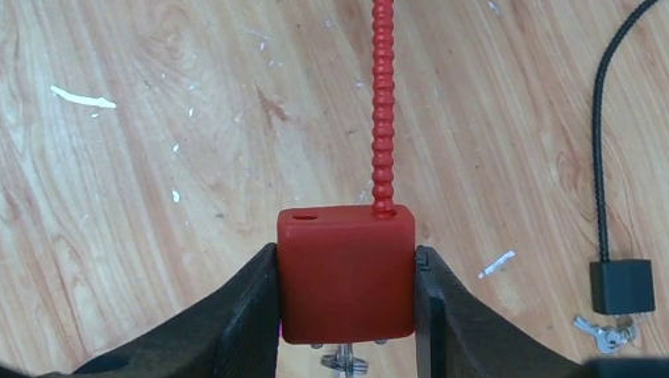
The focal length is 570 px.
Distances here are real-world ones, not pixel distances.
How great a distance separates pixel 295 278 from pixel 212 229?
193mm

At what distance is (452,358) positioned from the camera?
0.271ft

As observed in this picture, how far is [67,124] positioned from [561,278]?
295 millimetres

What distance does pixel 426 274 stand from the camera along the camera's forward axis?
120mm

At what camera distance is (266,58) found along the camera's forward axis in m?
0.326

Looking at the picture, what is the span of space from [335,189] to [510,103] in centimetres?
12.0

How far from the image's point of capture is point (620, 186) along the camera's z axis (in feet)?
1.126

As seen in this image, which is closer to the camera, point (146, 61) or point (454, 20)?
point (146, 61)

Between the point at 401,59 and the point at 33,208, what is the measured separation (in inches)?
8.53

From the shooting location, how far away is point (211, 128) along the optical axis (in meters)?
0.320

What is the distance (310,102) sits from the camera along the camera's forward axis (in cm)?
32.6

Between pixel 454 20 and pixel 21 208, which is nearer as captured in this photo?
pixel 21 208

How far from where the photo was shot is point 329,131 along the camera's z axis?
32.7cm

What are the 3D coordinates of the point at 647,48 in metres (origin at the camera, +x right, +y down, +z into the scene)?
(0.203, -0.092, 0.351)

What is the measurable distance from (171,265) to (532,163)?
0.713ft

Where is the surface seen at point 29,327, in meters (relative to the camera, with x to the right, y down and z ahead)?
(-0.157, 0.071, 0.304)

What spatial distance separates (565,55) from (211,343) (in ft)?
1.065

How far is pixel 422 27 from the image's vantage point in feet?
1.103

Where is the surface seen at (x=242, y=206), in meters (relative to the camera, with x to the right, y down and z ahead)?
(-0.050, 0.009, 0.319)

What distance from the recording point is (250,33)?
326mm

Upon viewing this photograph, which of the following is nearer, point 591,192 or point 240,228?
point 240,228
